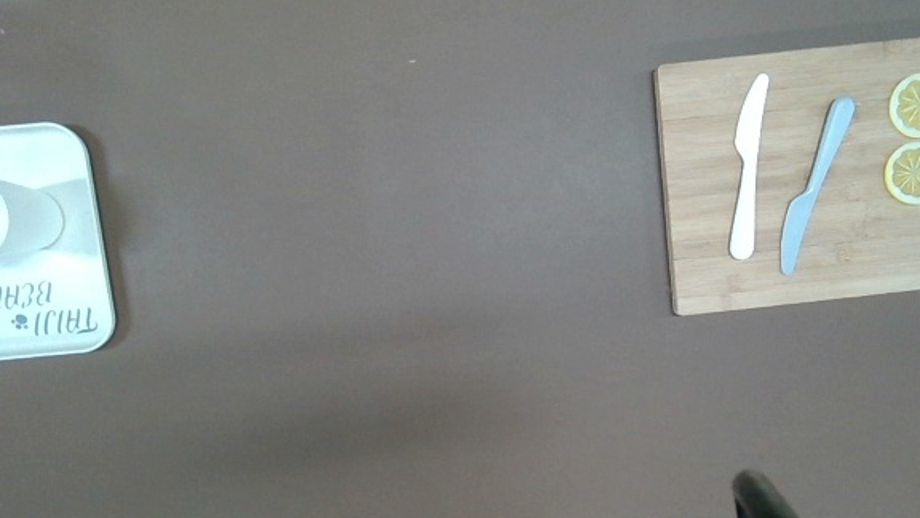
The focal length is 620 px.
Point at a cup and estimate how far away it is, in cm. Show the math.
Pixel: (29, 215)
Edge pixels: (31, 189), (31, 250)
Size in the image = 250 - 189 = 61 px
Actual size ~ 5.8 cm
Depth = focal length * actual size / size in the image = 620 * 5.8 / 61 = 59.0 cm
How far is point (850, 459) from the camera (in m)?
0.63
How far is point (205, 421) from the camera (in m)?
0.62
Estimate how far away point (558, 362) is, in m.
0.62
